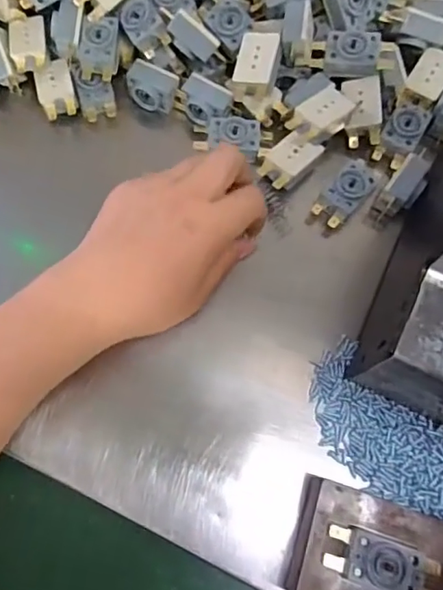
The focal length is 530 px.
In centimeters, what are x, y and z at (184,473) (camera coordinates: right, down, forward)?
(-2.4, 10.9, 32.8)

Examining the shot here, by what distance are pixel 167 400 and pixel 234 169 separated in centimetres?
15.1

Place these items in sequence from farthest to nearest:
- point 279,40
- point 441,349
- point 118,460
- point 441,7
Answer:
point 441,7
point 279,40
point 118,460
point 441,349

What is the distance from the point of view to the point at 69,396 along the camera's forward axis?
336 mm

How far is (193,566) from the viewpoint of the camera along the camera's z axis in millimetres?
331

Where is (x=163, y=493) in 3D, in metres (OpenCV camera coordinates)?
(-0.036, 0.120, 0.323)

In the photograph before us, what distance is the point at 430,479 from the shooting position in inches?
13.17

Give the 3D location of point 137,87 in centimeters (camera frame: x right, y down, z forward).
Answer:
(-6.5, -15.8, 39.6)

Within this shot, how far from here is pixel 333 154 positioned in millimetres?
411

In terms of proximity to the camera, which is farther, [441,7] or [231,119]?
[441,7]

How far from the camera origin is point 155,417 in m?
0.337

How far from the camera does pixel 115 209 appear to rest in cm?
32.0

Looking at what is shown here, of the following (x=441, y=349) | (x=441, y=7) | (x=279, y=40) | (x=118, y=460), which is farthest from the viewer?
(x=441, y=7)

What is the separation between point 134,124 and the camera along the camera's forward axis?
1.378ft

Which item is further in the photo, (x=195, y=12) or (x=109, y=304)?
(x=195, y=12)

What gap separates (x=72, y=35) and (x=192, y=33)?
0.088 m

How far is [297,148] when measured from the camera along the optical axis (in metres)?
0.382

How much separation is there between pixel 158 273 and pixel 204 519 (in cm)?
14.9

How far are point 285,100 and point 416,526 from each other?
292mm

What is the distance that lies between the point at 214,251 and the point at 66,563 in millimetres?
215

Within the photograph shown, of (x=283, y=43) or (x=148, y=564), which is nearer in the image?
(x=148, y=564)

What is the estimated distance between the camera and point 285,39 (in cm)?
37.8
